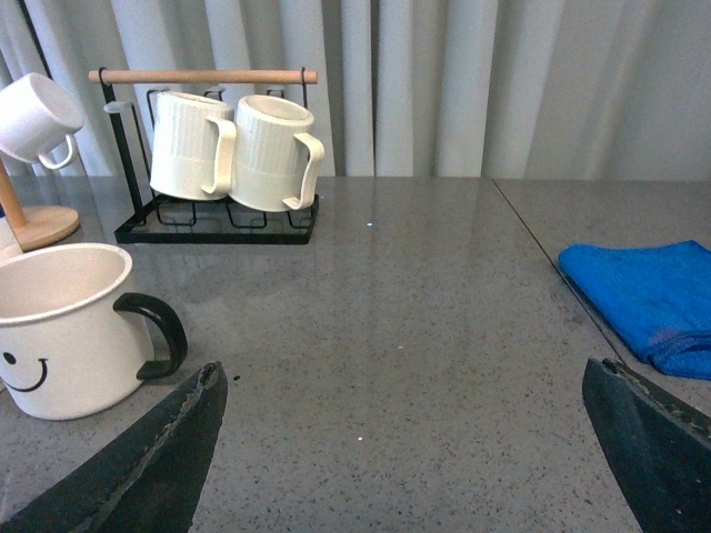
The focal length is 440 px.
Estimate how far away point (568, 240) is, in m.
0.527
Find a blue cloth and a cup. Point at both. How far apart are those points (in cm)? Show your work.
Blue cloth: pixel (650, 293), depth ≈ 38.8 cm
Cup: pixel (70, 327), depth ≈ 25.3 cm
Gap in the image plane ≈ 42.6 cm
Depth gap = 38.8 - 25.3 = 13.5 cm
Total distance = √(gap in the image plane² + depth gap²) = √(42.6² + 13.5²) = 44.7 cm
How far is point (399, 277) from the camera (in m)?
0.450
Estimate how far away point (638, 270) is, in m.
0.430
